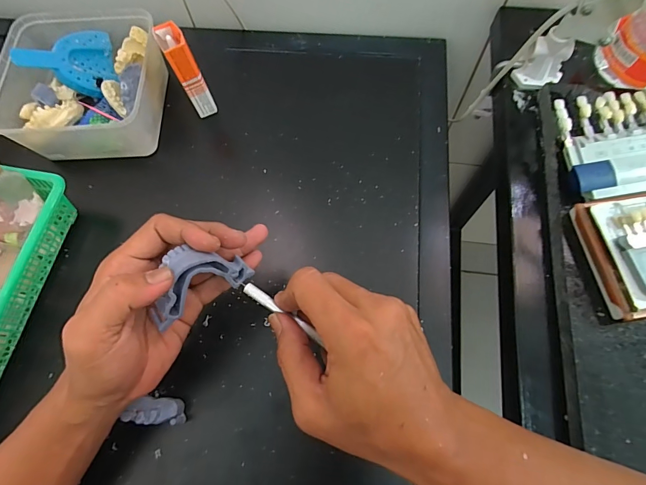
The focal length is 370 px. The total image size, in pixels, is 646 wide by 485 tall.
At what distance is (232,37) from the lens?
0.502 metres

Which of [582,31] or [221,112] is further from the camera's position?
[221,112]

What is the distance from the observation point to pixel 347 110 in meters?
0.444

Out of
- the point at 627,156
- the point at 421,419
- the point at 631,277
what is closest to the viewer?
the point at 421,419

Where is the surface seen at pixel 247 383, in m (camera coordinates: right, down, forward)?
(-0.071, 0.132, 0.343)

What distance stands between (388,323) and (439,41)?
42.4 cm

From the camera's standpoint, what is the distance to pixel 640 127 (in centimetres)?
32.0

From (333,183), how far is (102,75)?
0.306m

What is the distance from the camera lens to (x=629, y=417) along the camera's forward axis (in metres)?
0.257

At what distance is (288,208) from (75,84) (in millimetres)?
282

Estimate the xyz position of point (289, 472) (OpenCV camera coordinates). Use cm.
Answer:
(-2.9, 20.1, 31.9)

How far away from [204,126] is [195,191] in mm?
88

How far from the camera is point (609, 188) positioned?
30.8 cm

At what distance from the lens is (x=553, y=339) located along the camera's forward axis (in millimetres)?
302

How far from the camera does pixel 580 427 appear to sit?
258 mm

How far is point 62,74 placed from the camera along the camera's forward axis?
40.3 cm

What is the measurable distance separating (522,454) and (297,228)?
0.886 feet

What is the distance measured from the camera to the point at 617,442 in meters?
0.253

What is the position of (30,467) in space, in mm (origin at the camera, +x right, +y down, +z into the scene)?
(-199, 153, 249)

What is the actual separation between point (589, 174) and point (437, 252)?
0.144 metres

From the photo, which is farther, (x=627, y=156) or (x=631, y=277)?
(x=627, y=156)

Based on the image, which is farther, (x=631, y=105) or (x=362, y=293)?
(x=631, y=105)

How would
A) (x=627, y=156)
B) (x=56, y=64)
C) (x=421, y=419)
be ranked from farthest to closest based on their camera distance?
(x=56, y=64) > (x=627, y=156) > (x=421, y=419)
